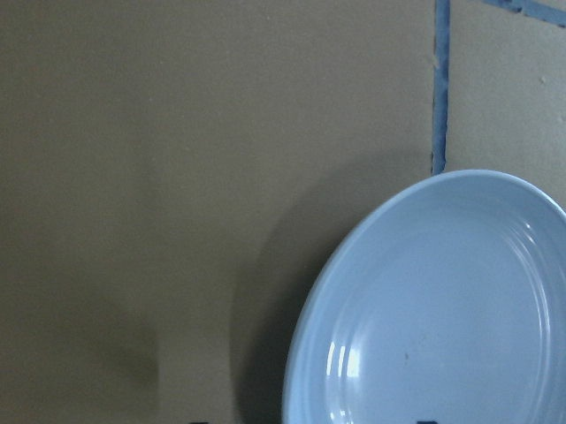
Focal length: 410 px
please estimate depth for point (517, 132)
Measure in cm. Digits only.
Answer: 24.0
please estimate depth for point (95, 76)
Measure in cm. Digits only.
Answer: 15.3
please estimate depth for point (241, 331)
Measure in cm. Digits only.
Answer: 17.7
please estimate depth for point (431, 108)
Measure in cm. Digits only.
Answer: 21.5
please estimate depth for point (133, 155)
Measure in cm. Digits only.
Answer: 15.9
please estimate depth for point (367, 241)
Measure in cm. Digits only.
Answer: 17.7
